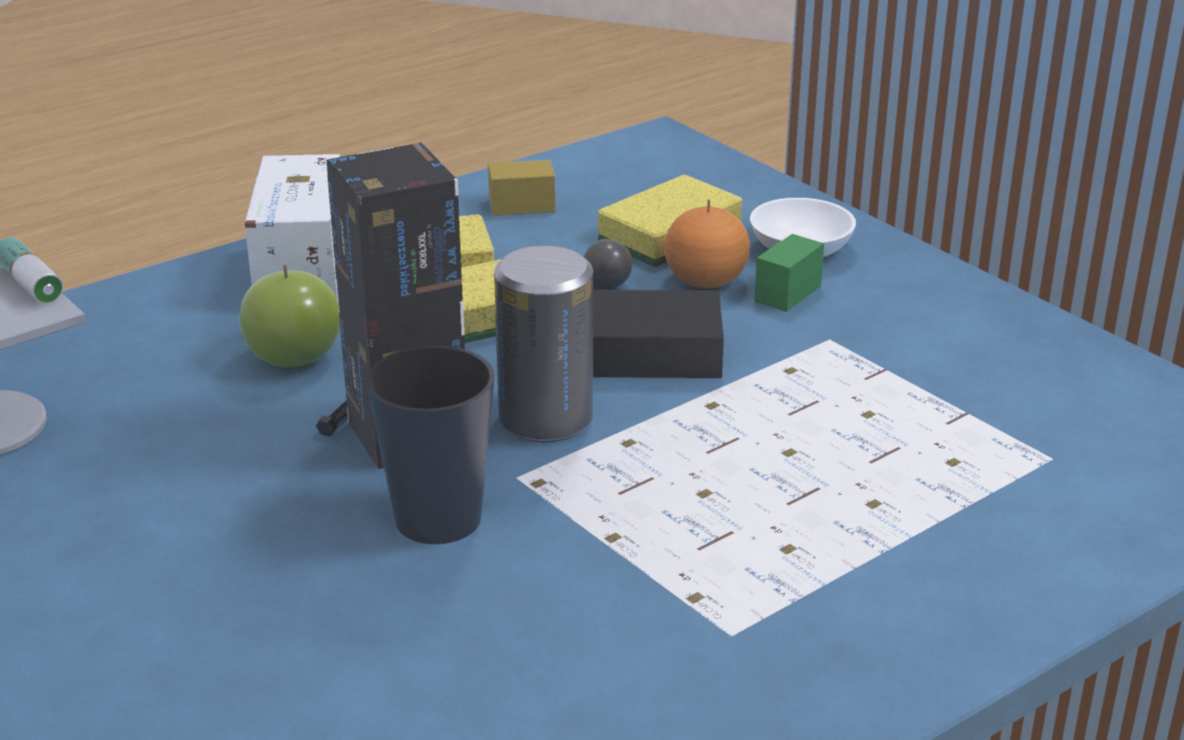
camera-to-can at (544, 342) distance: 1.12 meters.
more remote of the point at (331, 451) and the bowl at (803, 222): The bowl at (803, 222).
lens-to-point at (276, 164) distance: 1.38 meters.
the block at (789, 272) depth (from camera): 1.31 meters.
the box at (291, 218) depth estimate: 1.29 meters.
